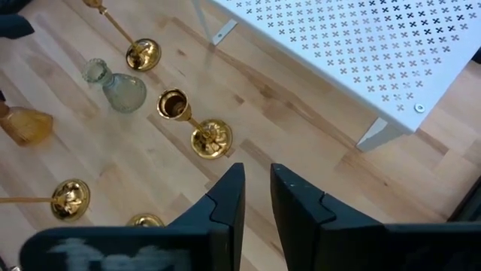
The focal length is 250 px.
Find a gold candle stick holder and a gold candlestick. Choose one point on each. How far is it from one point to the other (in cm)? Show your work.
Gold candle stick holder: at (211, 138), depth ≈ 38.1 cm
Gold candlestick: at (144, 219), depth ≈ 36.8 cm
Difference across the image ≈ 15.7 cm
Depth difference = 38.1 - 36.8 = 1.3 cm
Total distance = √(difference across the image² + depth difference²) = √(15.7² + 1.3²) = 15.8 cm
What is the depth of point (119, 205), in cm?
38.4
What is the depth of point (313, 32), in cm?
26.3
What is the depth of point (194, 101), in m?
0.41
